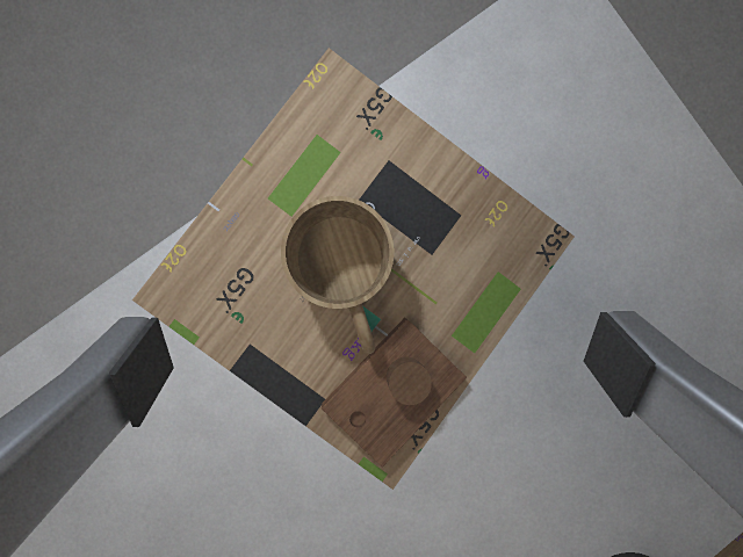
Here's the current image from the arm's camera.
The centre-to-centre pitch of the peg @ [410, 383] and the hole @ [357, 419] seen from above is 52 mm.
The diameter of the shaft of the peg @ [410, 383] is 32 mm.
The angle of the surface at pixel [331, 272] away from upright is 90°.
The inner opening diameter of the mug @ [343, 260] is 72 mm.
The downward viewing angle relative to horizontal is 87°.
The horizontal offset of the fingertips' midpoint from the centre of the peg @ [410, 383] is 73 mm.
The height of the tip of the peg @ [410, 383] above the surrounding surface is 23 mm.
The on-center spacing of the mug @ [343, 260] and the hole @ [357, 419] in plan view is 132 mm.
